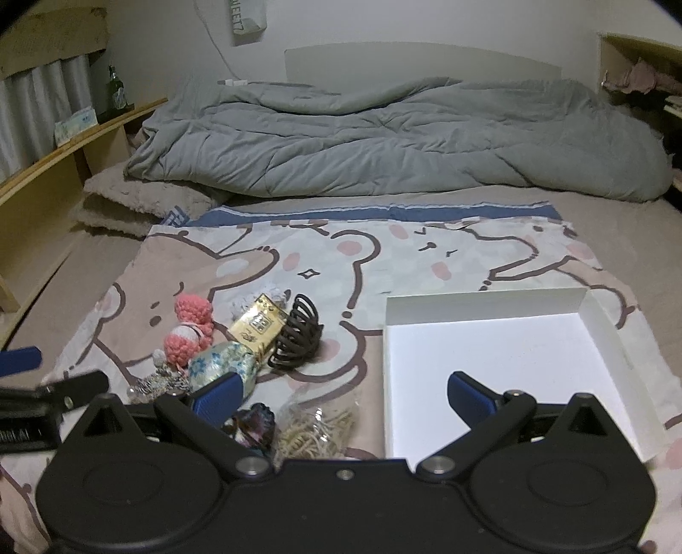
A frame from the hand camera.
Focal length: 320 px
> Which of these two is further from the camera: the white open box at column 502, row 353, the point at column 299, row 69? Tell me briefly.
My answer is the point at column 299, row 69.
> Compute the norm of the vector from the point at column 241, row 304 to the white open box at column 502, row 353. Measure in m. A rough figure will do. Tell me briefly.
0.37 m or so.
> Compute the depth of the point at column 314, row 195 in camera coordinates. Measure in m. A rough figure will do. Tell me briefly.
The camera is 0.79 m from the point at column 314, row 195.
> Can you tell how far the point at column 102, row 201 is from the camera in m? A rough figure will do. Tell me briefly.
Estimated at 0.70 m.
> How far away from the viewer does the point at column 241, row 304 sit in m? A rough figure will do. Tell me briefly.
Looks like 0.44 m.
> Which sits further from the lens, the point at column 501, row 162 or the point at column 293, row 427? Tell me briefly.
The point at column 501, row 162 sits farther back.
